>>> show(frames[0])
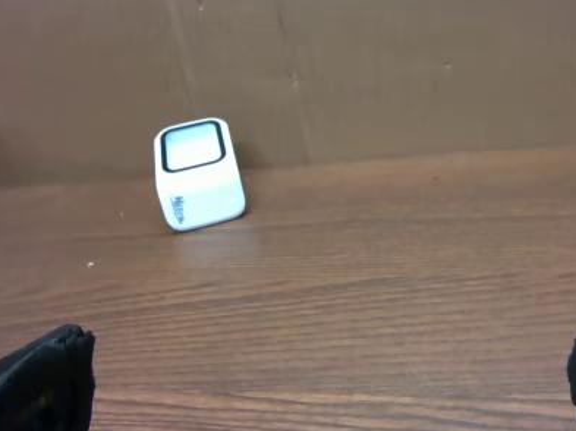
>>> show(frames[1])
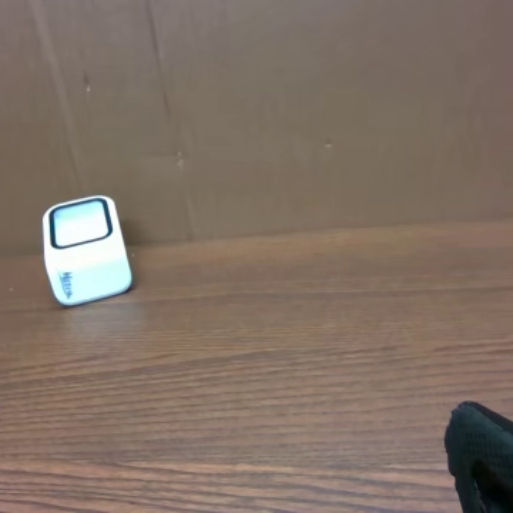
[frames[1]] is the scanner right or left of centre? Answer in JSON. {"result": "left"}
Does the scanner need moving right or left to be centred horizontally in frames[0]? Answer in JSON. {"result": "right"}
